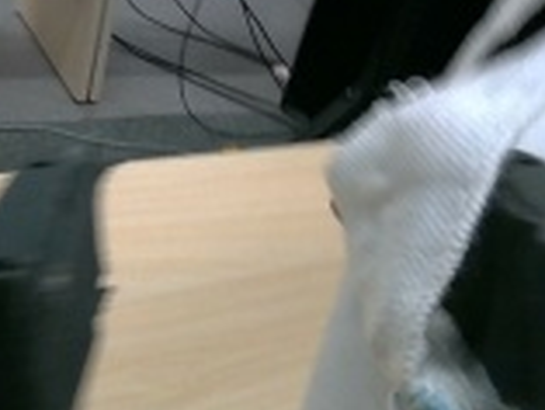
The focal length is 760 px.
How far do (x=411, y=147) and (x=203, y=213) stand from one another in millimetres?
400

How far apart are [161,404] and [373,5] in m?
1.268

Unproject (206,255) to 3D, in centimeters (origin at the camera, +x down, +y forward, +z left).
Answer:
(2.9, 45.1, 4.0)

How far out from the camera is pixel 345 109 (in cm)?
161.6

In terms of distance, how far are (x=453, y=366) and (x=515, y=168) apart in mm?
25

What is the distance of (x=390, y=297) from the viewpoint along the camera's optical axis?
0.091 metres

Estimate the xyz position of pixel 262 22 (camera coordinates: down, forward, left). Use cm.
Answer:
(-46.1, 187.4, 2.8)

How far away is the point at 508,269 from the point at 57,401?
0.169 ft

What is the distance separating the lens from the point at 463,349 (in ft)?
0.314

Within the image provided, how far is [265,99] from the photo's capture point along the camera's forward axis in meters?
1.928

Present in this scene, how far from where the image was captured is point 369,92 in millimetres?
1551

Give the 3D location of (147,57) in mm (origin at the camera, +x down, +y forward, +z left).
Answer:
(-398, 1988, 338)

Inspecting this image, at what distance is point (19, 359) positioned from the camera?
74mm

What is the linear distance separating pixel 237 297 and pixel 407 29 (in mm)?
1094

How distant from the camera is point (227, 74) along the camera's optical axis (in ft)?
6.448

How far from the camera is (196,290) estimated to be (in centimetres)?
42.3

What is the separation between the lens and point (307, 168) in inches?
22.49

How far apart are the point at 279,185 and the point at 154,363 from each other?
0.659 feet
